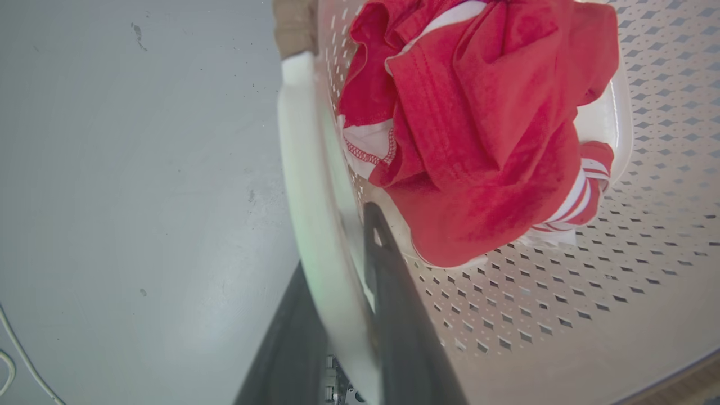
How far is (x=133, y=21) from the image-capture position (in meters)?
0.391

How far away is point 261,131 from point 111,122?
0.232m

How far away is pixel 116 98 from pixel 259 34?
0.243 metres

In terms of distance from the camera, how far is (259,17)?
412 millimetres

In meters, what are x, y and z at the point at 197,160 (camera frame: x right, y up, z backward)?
(-0.261, 0.056, -0.441)

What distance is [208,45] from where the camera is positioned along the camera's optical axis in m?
0.412

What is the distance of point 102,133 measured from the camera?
1.366 feet

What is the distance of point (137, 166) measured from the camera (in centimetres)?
43.3

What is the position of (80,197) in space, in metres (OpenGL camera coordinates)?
(-0.455, -0.005, -0.430)

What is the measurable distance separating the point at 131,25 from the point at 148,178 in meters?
0.231

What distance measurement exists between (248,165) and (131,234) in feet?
0.760

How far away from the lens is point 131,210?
1.457ft

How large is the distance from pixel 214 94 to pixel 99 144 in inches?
7.91

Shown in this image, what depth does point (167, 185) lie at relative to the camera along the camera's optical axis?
0.443 metres

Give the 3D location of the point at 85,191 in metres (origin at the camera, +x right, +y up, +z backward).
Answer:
(-0.446, 0.005, -0.429)

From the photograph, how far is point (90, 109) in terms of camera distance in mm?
407

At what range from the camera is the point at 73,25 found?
0.380m

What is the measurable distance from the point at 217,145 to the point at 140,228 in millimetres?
192
